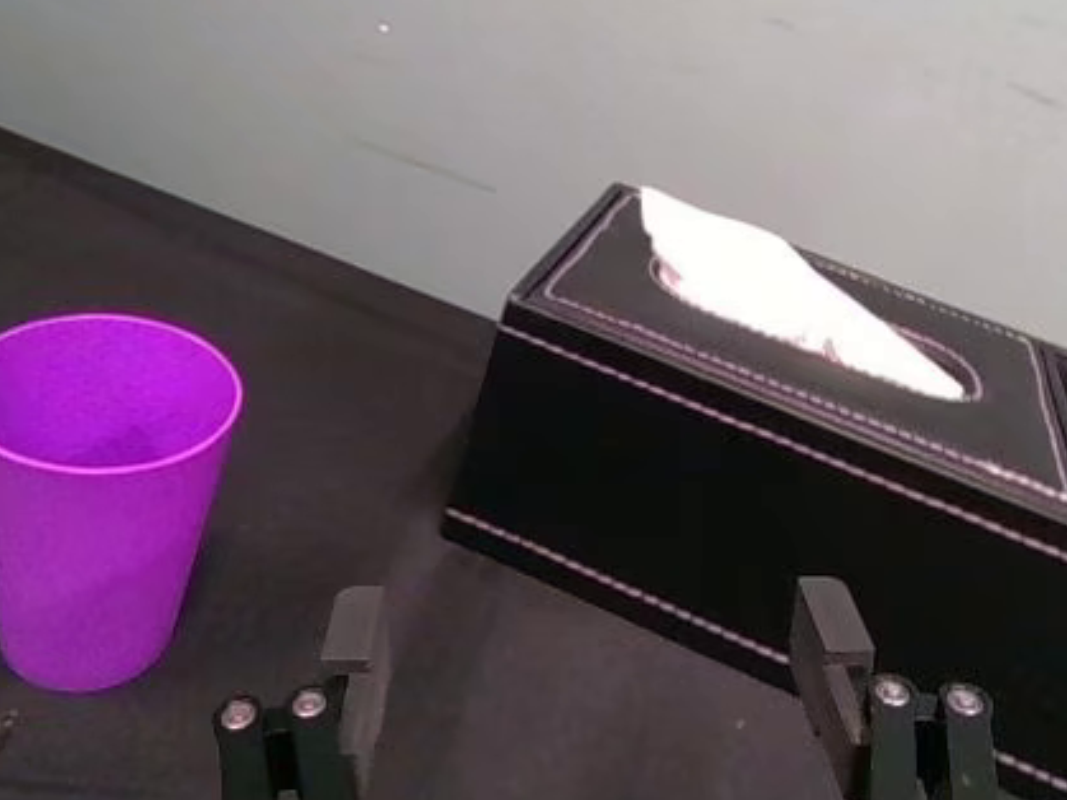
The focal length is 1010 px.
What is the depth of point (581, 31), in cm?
66.6
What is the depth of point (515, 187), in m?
0.72
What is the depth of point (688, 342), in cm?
29.9
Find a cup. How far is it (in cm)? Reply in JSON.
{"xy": [95, 419], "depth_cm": 27.4}
